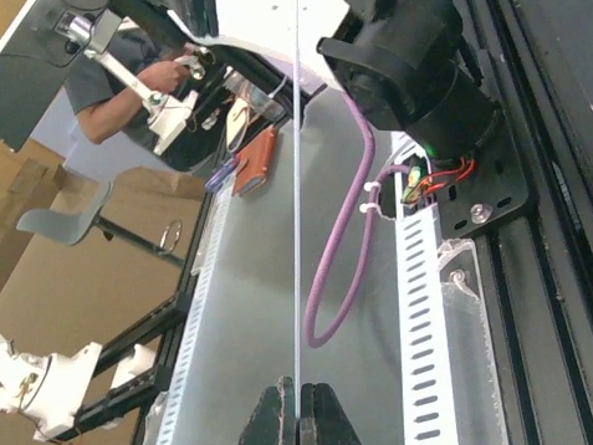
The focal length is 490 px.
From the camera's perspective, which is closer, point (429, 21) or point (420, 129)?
point (429, 21)

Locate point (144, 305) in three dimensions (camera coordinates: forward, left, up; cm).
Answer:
(296.3, 93.6, -51.2)

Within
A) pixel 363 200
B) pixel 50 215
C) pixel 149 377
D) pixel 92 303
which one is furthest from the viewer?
pixel 92 303

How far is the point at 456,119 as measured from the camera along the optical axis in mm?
370

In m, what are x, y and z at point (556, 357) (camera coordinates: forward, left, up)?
(0.270, -0.144, -0.075)

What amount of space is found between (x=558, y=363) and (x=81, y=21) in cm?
86.1

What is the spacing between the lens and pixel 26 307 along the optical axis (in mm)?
2734

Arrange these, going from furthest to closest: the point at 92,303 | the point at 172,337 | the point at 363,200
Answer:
the point at 92,303
the point at 172,337
the point at 363,200

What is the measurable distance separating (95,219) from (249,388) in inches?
75.08

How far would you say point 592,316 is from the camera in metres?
0.27

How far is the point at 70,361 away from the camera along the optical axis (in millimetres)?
848

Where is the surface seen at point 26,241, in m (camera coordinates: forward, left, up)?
(3.186, 1.805, -0.129)

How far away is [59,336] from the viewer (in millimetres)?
2752

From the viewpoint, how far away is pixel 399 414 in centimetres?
33.0

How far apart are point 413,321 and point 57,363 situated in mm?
719

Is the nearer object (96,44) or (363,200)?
(363,200)

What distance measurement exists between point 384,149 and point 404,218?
117 millimetres

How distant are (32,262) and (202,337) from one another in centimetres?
259.5

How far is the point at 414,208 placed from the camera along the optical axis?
0.43m

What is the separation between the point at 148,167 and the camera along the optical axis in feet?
11.71

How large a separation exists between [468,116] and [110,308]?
287.7 cm

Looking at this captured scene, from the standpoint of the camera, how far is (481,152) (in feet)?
1.27

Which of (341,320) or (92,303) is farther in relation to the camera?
(92,303)
